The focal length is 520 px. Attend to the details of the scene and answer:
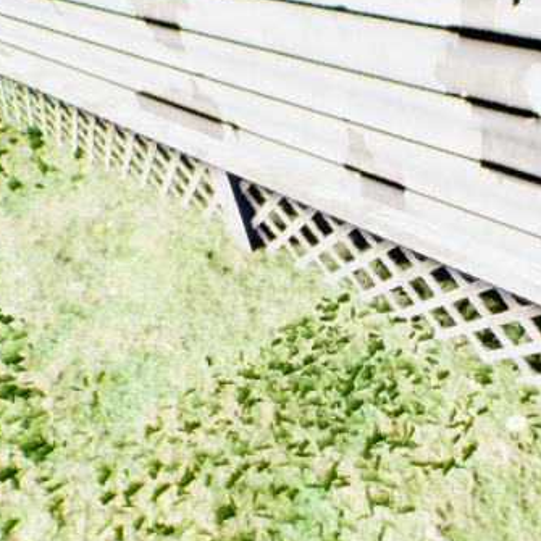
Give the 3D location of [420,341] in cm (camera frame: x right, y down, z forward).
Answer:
(94, 44, 307)

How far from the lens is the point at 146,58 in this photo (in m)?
3.54

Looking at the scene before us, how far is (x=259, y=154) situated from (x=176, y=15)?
780 mm

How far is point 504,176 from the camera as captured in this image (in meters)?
1.96

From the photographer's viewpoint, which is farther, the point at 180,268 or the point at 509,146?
the point at 180,268

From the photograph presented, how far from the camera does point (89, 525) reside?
8.80 feet

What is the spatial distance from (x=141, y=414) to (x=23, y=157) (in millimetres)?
3952

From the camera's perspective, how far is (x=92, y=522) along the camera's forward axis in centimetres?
269

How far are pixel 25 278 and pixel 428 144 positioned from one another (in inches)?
135

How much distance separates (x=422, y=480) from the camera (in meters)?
2.37

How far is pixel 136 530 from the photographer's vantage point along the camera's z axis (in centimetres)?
257

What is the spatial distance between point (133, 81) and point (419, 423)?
9.54 feet

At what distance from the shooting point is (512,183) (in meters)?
1.95

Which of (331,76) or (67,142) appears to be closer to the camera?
(331,76)

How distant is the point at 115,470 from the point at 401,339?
1789 millimetres

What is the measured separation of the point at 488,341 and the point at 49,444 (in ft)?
8.58

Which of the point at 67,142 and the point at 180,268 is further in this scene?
the point at 67,142

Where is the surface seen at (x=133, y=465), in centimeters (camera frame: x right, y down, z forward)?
(-73, 108, 288)

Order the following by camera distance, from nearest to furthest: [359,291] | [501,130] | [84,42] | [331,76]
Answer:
[501,130], [331,76], [359,291], [84,42]

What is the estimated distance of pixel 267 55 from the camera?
2658 millimetres

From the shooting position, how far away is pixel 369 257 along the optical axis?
3102 mm

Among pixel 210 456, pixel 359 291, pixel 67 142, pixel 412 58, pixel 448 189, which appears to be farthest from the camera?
pixel 67 142

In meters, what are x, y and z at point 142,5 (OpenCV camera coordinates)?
(-0.65, -1.41, 3.22)
